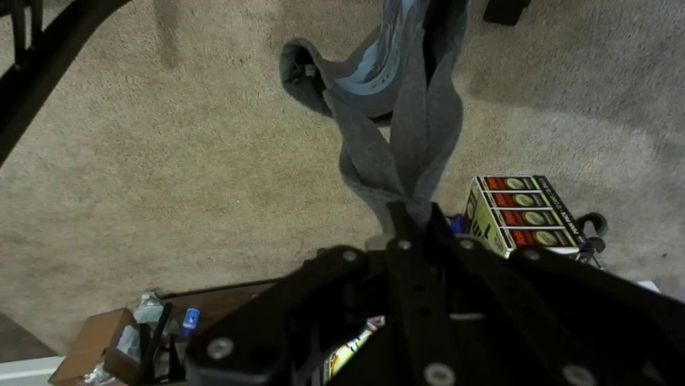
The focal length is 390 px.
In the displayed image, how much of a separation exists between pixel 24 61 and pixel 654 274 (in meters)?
1.975

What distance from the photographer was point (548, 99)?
1.072 meters

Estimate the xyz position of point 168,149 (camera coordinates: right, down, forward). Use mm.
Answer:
(-523, -132, 1161)

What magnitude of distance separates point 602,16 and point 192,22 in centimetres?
97.5

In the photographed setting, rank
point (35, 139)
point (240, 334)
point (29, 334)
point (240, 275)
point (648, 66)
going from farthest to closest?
point (29, 334)
point (240, 275)
point (35, 139)
point (648, 66)
point (240, 334)

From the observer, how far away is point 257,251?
1450 mm

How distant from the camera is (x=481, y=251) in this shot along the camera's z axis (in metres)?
0.126

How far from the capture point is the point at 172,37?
3.126ft

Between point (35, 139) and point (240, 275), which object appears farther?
point (240, 275)

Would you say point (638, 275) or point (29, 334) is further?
point (29, 334)

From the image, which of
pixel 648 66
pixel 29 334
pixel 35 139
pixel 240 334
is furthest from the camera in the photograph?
pixel 29 334

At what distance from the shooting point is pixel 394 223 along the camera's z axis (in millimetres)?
149

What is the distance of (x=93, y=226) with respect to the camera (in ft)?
4.471

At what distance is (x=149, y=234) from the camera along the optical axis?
138.8cm

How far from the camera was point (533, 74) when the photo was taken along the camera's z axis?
102.6cm

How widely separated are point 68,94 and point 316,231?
822 mm

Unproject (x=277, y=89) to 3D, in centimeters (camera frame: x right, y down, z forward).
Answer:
(-18.0, -27.7, 104.4)

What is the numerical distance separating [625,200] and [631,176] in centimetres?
10.4

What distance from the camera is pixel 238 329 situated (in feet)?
0.294

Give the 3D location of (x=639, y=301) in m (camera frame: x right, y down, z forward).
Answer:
(0.074, 0.027, 0.099)

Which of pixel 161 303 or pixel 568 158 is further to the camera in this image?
pixel 161 303

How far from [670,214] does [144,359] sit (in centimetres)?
197.9

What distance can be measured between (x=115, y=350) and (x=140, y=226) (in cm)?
57.2
